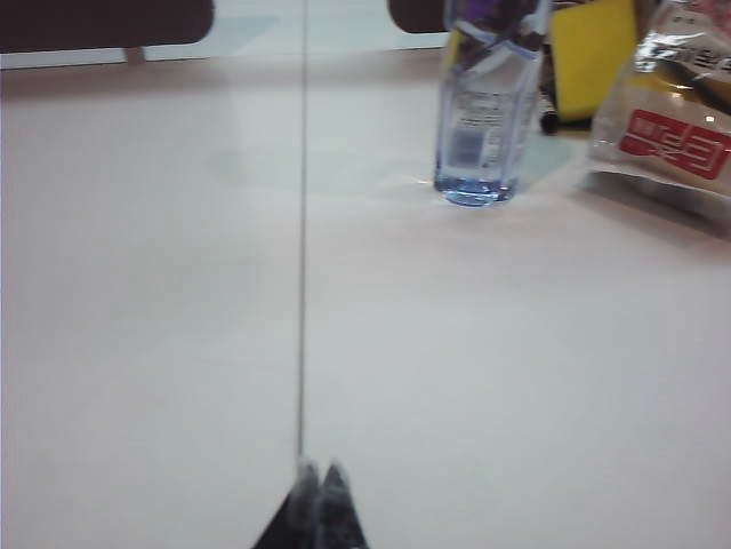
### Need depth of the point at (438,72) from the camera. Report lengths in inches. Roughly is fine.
23 inches or so.

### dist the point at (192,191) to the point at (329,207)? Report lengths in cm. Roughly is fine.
Looks like 11 centimeters.

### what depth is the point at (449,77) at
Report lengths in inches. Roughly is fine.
That's 13 inches.

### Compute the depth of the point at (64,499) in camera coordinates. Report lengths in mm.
208 millimeters.

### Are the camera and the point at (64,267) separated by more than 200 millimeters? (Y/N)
Y

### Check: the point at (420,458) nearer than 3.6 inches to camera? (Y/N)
N

